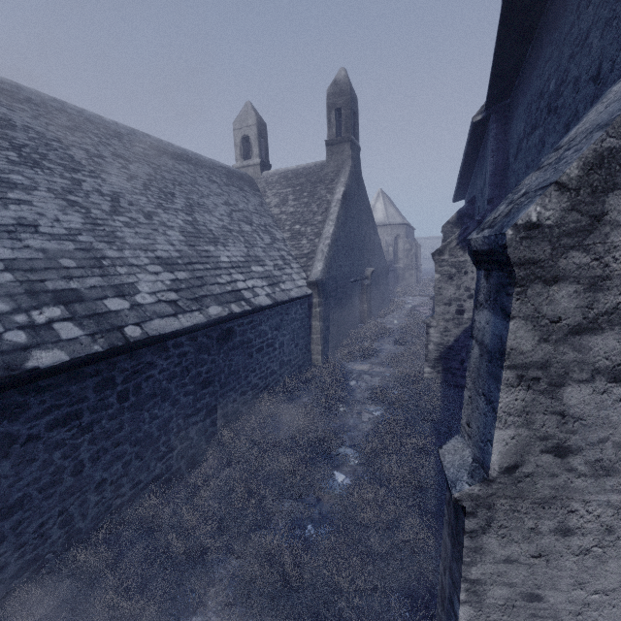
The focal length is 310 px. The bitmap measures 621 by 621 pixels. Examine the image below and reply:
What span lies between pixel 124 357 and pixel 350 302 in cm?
1137

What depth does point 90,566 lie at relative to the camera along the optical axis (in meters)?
3.72

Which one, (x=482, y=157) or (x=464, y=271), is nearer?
(x=464, y=271)

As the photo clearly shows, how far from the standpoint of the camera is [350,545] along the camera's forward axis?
3.96 metres

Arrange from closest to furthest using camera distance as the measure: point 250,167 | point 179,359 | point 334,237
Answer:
point 179,359 < point 334,237 < point 250,167

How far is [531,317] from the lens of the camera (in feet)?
6.65

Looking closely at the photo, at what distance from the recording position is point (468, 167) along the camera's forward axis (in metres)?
11.8

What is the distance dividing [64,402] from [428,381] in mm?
8028

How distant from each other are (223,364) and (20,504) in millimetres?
3674

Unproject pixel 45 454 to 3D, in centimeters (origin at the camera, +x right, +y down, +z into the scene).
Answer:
(-324, 176, 379)

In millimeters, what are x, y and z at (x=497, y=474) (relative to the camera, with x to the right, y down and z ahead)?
(1351, 1190, 2246)

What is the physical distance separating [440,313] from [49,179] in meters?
9.54

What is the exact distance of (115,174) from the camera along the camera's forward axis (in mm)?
8211

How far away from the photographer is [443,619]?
2863 mm

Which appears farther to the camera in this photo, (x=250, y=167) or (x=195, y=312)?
(x=250, y=167)

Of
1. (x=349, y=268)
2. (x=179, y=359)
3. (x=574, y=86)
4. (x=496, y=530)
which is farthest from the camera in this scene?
(x=349, y=268)

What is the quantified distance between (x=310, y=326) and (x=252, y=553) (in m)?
7.47

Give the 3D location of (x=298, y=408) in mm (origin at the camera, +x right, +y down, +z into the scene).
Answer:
(-295, 2397, 7559)

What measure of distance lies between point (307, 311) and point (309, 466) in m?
6.01

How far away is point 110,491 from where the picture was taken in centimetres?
454

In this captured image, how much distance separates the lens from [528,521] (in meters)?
2.28

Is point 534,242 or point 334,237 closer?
point 534,242

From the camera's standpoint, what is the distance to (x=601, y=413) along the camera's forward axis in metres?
2.09
